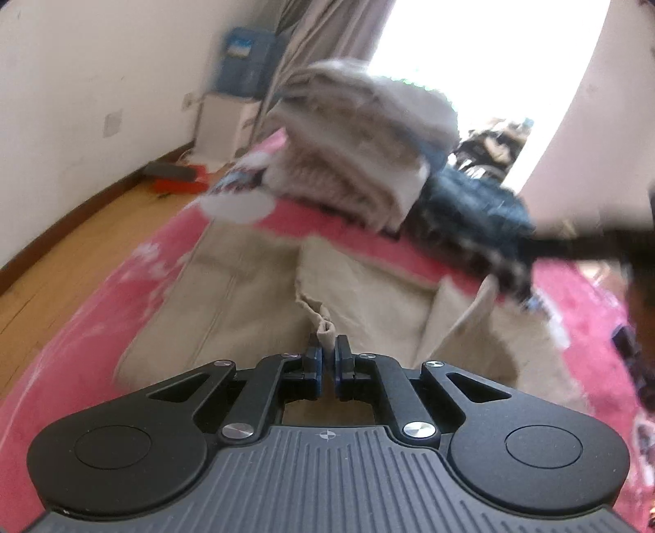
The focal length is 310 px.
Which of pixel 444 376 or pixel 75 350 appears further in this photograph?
pixel 75 350

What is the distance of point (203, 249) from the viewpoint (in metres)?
0.241

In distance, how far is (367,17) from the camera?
120.9 centimetres

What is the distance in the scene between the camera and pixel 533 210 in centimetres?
167.1

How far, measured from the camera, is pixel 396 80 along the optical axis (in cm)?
31.2

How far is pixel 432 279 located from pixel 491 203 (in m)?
0.214

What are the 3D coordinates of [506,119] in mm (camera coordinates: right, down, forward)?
(1339, -1127, 1844)

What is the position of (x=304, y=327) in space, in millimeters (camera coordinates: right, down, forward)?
(-17, 43, 219)

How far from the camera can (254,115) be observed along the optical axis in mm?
1471

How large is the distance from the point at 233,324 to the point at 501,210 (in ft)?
1.585

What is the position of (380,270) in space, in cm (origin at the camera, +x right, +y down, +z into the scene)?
(5.3, 0.2, 31.2)

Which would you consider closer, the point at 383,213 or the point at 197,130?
the point at 383,213

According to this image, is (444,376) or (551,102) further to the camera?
(551,102)

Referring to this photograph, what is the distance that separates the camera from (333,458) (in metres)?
0.052

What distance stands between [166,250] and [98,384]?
16.1 cm

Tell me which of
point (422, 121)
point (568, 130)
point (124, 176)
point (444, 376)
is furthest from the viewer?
point (568, 130)

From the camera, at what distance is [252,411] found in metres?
0.067

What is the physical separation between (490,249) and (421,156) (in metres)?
0.213

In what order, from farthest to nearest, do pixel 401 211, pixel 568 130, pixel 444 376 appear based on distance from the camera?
pixel 568 130 > pixel 401 211 > pixel 444 376

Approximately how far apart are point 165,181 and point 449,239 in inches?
44.25

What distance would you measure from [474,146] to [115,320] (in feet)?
7.987

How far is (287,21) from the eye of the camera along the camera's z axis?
1.220 meters

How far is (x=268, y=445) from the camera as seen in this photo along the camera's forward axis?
0.184 feet
